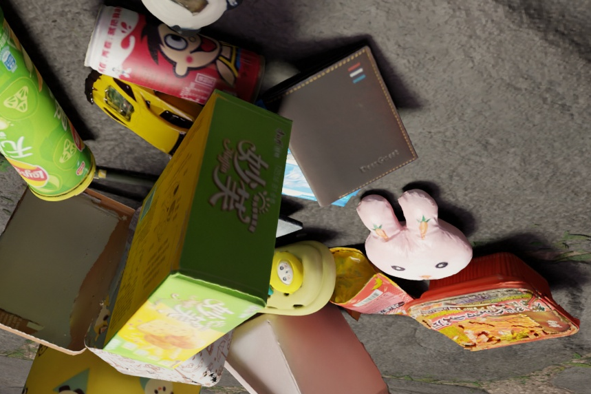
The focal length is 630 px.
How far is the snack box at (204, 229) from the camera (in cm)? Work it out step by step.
Edge pixels: (255, 105), (160, 365)
Physical size ≈ 22.5 cm
Apparent size = √((255 − 160)² + (365 − 105)²) = 277 px
Distance = focal length × physical size ÷ apparent size = 630 × 22.5 ÷ 277 = 51.2 cm
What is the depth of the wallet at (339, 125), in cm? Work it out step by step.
Edge pixels: (297, 75), (349, 197)
Physical size ≈ 11.2 cm
Apparent size = √((349 − 297)² + (197 − 75)²) = 133 px
Distance = focal length × physical size ÷ apparent size = 630 × 11.2 ÷ 133 = 53.1 cm
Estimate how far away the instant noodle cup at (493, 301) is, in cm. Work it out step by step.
Edge pixels: (405, 312), (549, 288)
Physical size ≈ 18.9 cm
Apparent size = √((549 − 405)² + (312 − 288)²) = 146 px
Distance = focal length × physical size ÷ apparent size = 630 × 18.9 ÷ 146 = 81.6 cm
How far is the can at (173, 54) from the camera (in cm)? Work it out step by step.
Edge pixels: (91, 34), (258, 90)
Physical size ≈ 13.9 cm
Apparent size = √((258 − 91)² + (90 − 34)²) = 176 px
Distance = focal length × physical size ÷ apparent size = 630 × 13.9 ÷ 176 = 49.8 cm
